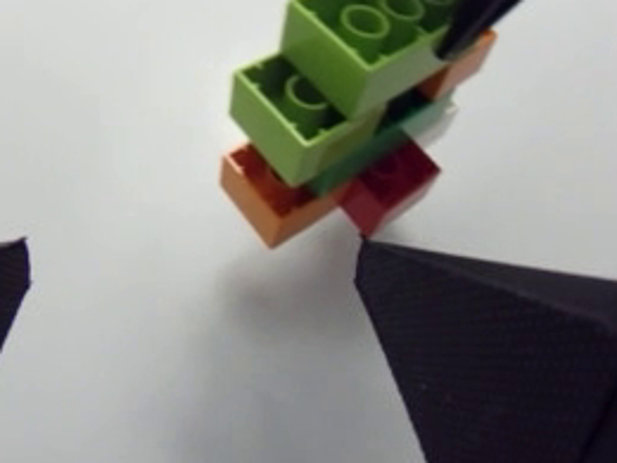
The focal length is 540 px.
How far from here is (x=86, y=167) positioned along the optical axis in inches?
9.18

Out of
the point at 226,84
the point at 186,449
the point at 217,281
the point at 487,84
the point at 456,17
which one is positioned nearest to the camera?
the point at 456,17

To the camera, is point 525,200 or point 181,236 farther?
point 525,200

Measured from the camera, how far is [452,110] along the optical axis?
0.193 m

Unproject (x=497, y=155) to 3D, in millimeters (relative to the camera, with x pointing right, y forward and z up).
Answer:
(102, 276, 36)

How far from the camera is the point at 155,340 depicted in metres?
0.209

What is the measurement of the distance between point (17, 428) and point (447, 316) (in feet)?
0.578

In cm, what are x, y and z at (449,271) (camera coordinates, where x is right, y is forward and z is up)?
(2.3, 8.7, -0.7)

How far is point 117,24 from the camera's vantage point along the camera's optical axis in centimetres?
27.1

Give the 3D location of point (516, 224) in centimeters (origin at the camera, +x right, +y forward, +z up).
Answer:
(10.6, 26.1, -0.1)

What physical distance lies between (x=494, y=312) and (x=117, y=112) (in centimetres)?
22.3

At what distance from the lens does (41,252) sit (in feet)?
0.699

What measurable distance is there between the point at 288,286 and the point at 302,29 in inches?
4.82

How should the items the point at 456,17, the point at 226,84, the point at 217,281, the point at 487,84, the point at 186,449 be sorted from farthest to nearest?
1. the point at 487,84
2. the point at 226,84
3. the point at 217,281
4. the point at 186,449
5. the point at 456,17

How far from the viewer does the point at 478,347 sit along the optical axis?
3.04 inches

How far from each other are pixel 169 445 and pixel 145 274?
0.238 feet

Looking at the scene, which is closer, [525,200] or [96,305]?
[96,305]

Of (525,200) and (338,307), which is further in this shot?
(525,200)

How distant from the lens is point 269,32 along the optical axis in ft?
0.937

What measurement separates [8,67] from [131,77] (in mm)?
71

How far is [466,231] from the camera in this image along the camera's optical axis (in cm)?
25.4

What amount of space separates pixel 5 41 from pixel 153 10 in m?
0.088

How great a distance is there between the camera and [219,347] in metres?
0.213
